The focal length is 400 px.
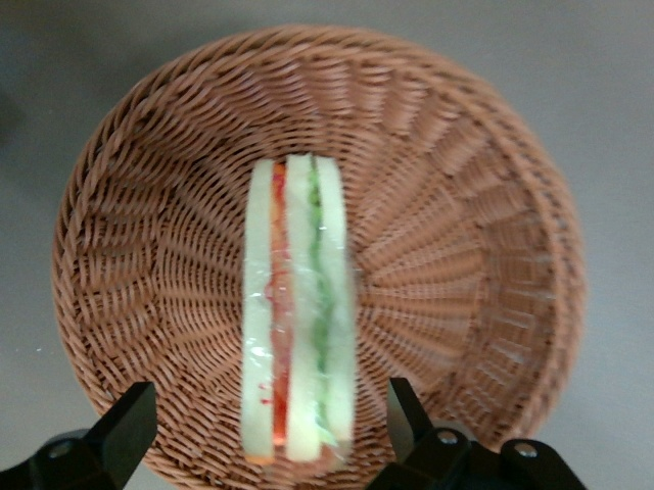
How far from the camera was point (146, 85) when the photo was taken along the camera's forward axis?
0.20 meters

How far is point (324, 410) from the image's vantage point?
172 millimetres

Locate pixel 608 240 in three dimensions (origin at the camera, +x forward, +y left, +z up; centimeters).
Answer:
(25.7, -18.2, 0.6)

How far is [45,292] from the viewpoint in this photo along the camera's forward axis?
0.932ft

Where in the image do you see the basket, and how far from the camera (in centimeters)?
[480, 204], 23.2 centimeters

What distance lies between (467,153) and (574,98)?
0.09 m

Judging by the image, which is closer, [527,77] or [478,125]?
[478,125]

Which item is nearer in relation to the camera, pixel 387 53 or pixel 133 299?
pixel 387 53

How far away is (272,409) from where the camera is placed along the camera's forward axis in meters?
0.17

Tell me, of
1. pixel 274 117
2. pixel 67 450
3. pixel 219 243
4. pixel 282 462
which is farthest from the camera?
pixel 219 243

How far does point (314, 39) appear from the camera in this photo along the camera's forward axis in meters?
0.19

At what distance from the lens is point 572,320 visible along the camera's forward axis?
210 millimetres

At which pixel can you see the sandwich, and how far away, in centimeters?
[300,311], 18.3 centimeters

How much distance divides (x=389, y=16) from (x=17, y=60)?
23.3 centimetres

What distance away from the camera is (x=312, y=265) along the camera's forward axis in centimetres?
19.4

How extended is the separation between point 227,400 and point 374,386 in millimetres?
105

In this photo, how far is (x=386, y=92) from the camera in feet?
0.68

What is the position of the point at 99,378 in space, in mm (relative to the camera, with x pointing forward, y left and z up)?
(244, 143, -79)

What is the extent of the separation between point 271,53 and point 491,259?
0.567 ft
